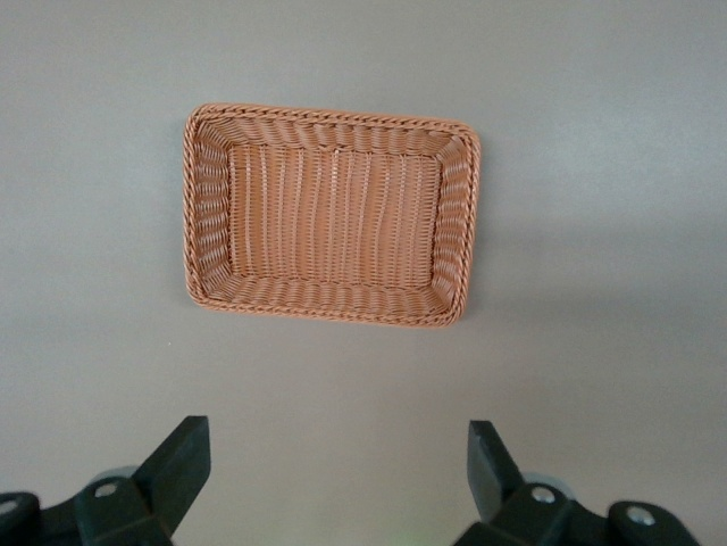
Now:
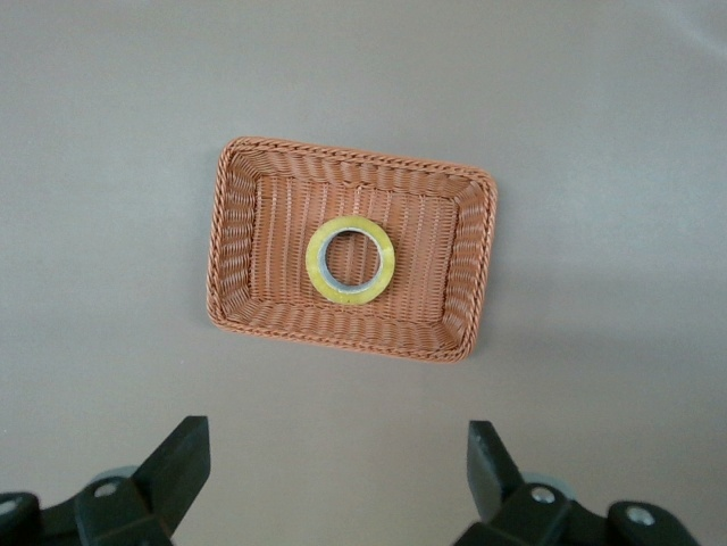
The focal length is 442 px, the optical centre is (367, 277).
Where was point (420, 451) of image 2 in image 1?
[417, 416]
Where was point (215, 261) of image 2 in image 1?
[190, 238]
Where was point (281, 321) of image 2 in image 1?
[265, 296]
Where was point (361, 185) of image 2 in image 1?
[338, 148]
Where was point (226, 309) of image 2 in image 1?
[207, 288]
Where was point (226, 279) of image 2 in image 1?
[205, 256]
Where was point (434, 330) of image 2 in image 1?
[423, 295]
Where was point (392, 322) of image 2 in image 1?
[380, 289]
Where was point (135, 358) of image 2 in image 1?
[120, 344]
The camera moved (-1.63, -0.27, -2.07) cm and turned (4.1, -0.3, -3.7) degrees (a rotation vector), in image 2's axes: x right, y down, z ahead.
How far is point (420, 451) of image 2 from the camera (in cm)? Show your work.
In image 1: (417, 416)
Lens distortion: small
Corrected for the turn = (417, 416) rotated by (-4.1, 0.3, 3.7) degrees = (410, 455)
Disparity in x = 410 − 420 = -10 px
Pixels from centre = 410 − 367 = 43 px
Depth = (focal length × move right − pixels from centre × move ahead) / disparity = (442 × (-1.63) − 43 × (-2.07)) / (-10) = (-720.46 − (-89.01)) / (-10) = -631.45 / (-10) = 63.1 cm
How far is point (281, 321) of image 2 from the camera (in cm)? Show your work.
In image 1: (265, 296)
Lens distortion: small
Corrected for the turn = (265, 296) rotated by (-4.1, 0.3, 3.7) degrees = (265, 321)
Disparity in x = 265 − 281 = -16 px
Pixels from centre = 265 − 367 = -102 px
Depth = (focal length × move right − pixels from centre × move ahead) / disparity = (442 × (-1.63) − (-102) × (-2.07)) / (-16) = (-720.46 − 211.14) / (-16) = -931.6 / (-16) = 58.2 cm
